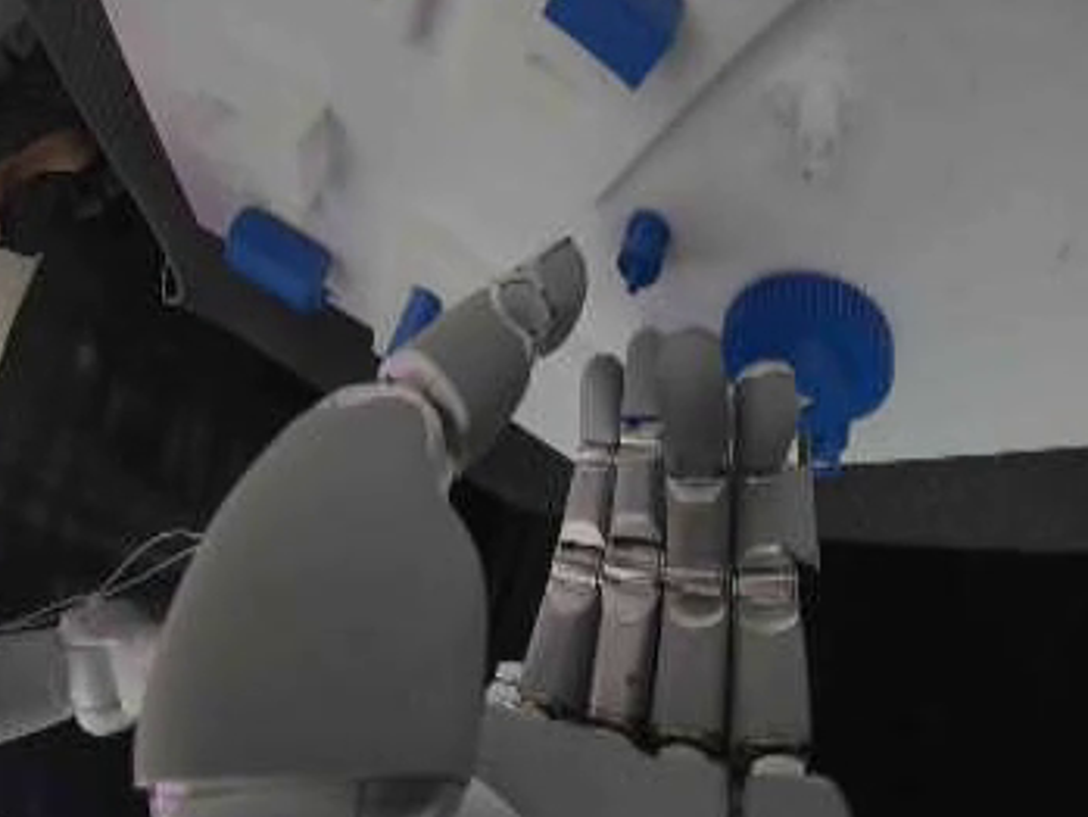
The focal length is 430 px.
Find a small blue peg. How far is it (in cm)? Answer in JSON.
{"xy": [643, 247], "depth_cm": 11.3}
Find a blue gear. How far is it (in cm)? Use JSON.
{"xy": [805, 357], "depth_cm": 10.8}
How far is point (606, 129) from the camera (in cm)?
9.3
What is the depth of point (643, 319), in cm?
16.1
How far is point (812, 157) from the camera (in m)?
0.07
